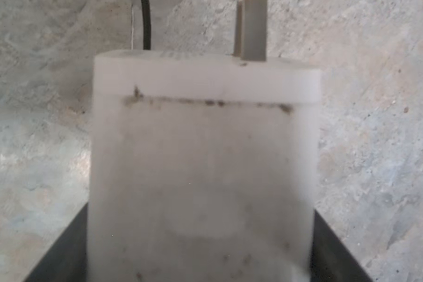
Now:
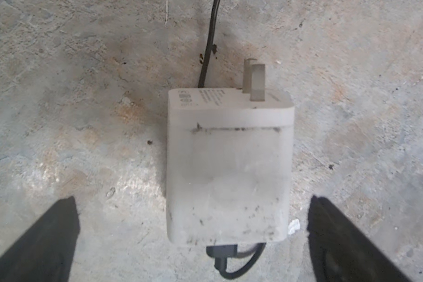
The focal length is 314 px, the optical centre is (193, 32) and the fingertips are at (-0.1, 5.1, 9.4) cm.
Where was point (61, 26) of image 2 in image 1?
[3, 75]
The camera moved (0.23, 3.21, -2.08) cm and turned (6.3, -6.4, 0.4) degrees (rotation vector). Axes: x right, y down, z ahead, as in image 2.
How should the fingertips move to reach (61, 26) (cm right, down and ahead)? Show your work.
Match in image 1: (3, 75)
Lens distortion: small
With the camera's turn undone = (3, 75) rotated by (-6.3, 6.4, -0.4) degrees = (45, 108)
Parallax in y = 108 - 26 = 82 px
Pixels from centre = 108 - 32 = 76 px
Depth = (focal length · move down - pixels from centre · move ahead) / parallax = (314 · 3.21 - 76 · (-2.08)) / 82 = (1007.94 - (-158.08)) / 82 = 1166.02 / 82 = 14.2 cm
Right of the camera = (x - centre x) · depth / focal length = (61 - 193) · 14.2 / 314 = -6.0 cm
Down from the camera = (y - centre y) · depth / focal length = (26 - 32) · 14.2 / 314 = -0.3 cm
Offset = (right, down, depth) - fingertips = (-6.0, -0.3, 14.2) - (-0.1, 5.1, 9.4) = (-5.9, -5.4, 4.8) cm
Is that point where the fingertips would close? no
